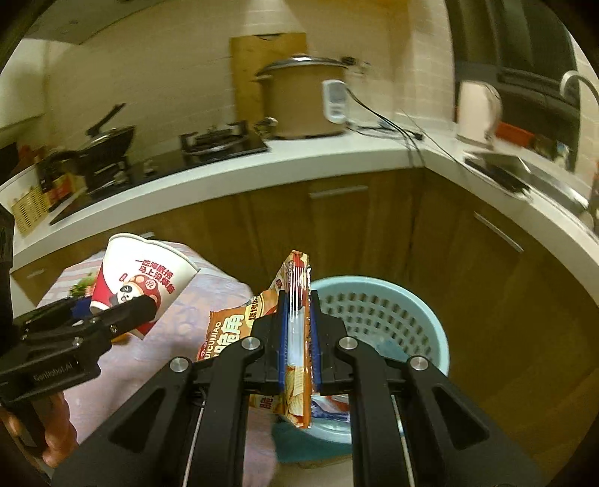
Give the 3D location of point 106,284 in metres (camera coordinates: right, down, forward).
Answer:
(-0.137, 0.029, 0.119)

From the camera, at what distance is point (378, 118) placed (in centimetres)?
86.3

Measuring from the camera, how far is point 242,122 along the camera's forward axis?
0.64 metres

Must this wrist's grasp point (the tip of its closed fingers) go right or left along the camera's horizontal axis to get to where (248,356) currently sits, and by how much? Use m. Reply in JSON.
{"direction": "left", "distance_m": 0.018}

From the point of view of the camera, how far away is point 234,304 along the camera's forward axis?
0.30m

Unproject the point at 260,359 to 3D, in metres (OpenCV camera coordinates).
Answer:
(-0.013, 0.040, 0.073)

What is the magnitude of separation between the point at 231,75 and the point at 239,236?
28.24 inches

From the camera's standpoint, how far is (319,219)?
21.32 inches

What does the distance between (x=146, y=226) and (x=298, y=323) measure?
1.555 ft

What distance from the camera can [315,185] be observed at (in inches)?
19.10

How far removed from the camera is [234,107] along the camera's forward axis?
0.81m

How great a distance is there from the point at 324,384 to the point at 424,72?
3.809 feet

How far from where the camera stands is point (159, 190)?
386 millimetres

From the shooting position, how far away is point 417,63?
0.67 meters

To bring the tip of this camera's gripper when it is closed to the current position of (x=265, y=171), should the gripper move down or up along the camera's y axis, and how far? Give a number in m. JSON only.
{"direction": "up", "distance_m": 0.177}

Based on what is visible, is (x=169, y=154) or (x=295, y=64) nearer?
(x=295, y=64)

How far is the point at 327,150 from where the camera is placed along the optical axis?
0.46 metres

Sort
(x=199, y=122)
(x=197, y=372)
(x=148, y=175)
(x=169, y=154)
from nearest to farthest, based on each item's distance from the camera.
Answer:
(x=197, y=372) < (x=148, y=175) < (x=169, y=154) < (x=199, y=122)

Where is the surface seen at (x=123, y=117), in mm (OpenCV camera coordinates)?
(-762, -548, 669)

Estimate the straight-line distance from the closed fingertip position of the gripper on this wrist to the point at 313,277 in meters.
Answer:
0.52

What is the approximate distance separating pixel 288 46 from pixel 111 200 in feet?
2.82

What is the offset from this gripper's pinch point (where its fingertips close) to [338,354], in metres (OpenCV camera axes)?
(0.013, 0.003, -0.054)

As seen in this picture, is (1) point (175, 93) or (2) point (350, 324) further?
(1) point (175, 93)

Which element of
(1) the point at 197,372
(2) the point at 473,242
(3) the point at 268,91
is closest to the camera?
(1) the point at 197,372

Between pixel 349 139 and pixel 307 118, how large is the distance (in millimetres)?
122

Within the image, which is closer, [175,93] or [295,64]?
[295,64]
